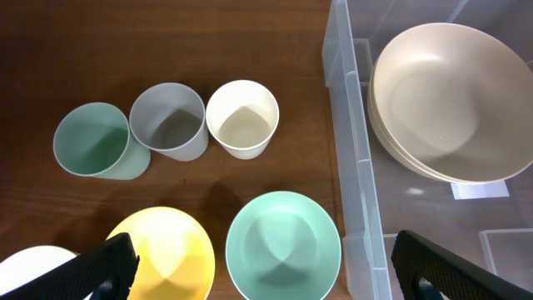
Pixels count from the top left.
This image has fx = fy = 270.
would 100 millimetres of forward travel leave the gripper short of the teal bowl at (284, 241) Yes
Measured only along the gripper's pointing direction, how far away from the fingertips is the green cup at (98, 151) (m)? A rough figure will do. Around 0.22 metres
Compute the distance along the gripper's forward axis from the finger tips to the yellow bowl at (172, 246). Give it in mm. Around 166 millimetres
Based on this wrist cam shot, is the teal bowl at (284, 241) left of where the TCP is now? No
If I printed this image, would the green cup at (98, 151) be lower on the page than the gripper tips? No
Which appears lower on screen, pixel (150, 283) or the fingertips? Pixel (150, 283)
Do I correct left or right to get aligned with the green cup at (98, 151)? Left
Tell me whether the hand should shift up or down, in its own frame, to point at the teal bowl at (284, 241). Down
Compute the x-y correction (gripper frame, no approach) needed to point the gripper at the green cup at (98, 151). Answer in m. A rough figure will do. 0.20 metres left, then 0.07 metres down
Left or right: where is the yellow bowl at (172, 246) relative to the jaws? Left
